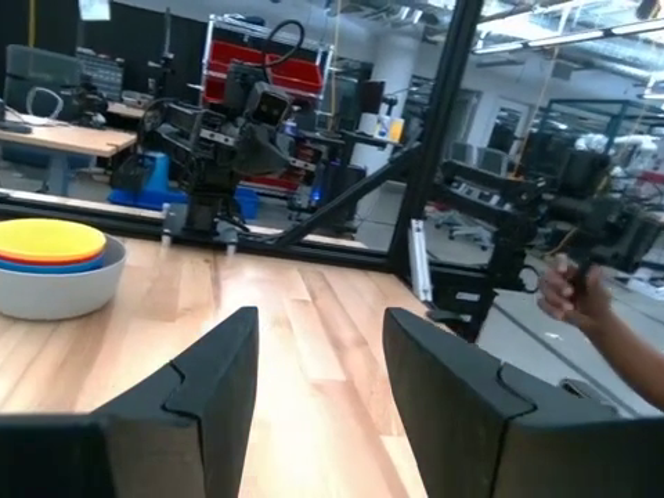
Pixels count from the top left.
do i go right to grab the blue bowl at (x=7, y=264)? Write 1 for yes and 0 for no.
0
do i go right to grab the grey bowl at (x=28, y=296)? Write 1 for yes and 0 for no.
0
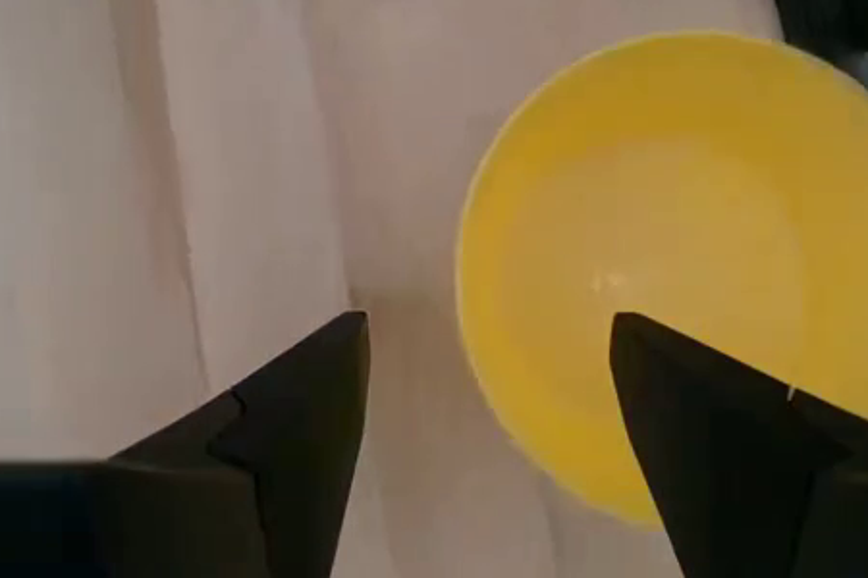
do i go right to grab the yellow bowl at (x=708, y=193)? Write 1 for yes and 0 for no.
1
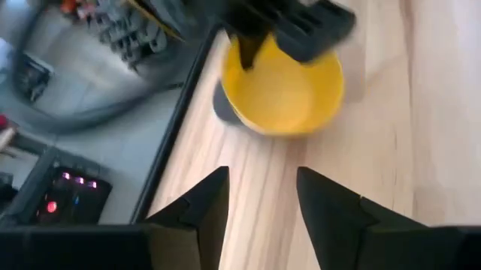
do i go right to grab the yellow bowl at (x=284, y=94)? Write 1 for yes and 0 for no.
1
